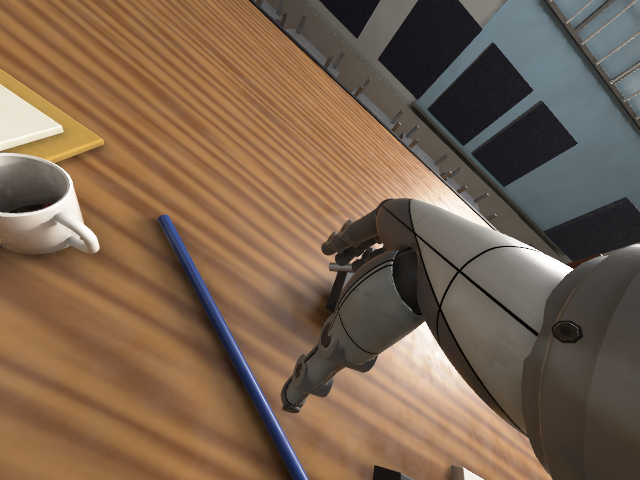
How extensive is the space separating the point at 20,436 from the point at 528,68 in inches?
141.83

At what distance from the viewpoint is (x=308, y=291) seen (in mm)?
438

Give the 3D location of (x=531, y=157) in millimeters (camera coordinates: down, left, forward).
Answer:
(-724, -1856, 1990)

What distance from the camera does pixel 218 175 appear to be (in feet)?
1.498

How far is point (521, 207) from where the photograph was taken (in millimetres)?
3097

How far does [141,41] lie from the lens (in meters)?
0.524

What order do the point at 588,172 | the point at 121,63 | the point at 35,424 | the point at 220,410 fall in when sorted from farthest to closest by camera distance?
1. the point at 588,172
2. the point at 121,63
3. the point at 220,410
4. the point at 35,424

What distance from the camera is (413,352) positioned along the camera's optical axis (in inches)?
20.09

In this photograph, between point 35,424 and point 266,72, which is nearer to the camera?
point 35,424

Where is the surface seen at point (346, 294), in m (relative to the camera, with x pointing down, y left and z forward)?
(0.023, -0.011, 0.097)

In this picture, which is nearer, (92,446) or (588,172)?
(92,446)

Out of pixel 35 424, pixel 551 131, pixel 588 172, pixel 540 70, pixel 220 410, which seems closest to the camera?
pixel 35 424

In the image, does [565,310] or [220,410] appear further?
[220,410]

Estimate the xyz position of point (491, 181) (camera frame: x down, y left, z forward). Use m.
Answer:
(-0.764, -2.239, 2.960)

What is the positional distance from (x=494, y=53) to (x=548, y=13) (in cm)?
101.1

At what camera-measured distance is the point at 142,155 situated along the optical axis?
0.390 meters

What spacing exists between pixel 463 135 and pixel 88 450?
2629 millimetres

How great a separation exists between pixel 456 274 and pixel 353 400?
411mm

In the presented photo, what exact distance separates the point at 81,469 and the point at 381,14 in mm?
3414

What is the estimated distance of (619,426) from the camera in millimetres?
30

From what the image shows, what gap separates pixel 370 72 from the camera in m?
2.636

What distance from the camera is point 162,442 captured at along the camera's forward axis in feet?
0.799

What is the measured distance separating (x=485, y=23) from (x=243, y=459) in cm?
342.4
